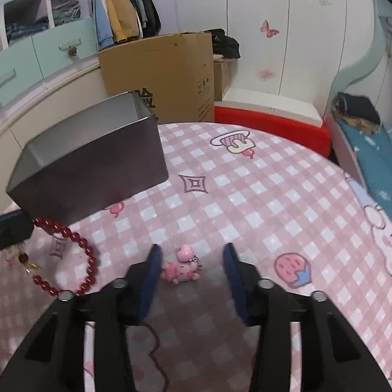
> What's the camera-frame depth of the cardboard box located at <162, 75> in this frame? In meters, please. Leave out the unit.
0.61
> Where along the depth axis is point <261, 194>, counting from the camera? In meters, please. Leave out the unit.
0.16
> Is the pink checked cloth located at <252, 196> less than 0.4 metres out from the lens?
yes
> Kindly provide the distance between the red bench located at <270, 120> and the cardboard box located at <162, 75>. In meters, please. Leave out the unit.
0.67
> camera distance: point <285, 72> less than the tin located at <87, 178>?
no
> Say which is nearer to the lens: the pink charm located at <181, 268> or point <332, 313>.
point <332, 313>
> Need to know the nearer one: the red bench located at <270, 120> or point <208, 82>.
point <208, 82>
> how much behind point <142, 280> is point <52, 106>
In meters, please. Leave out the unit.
0.43
